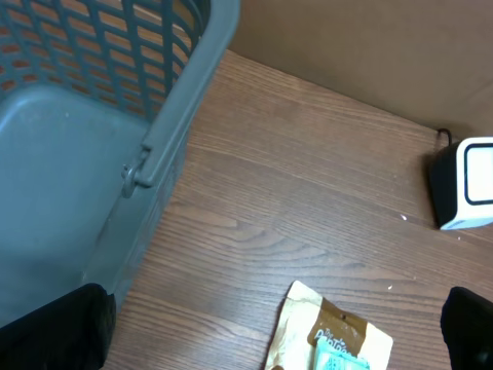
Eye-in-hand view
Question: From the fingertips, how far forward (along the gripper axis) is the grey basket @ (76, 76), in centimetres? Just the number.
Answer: 33.5

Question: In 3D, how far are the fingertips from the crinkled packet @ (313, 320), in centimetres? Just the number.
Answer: 35.1

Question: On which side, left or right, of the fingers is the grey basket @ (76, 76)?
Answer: left

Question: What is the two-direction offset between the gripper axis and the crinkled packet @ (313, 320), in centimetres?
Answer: right 5.4; down 26.1

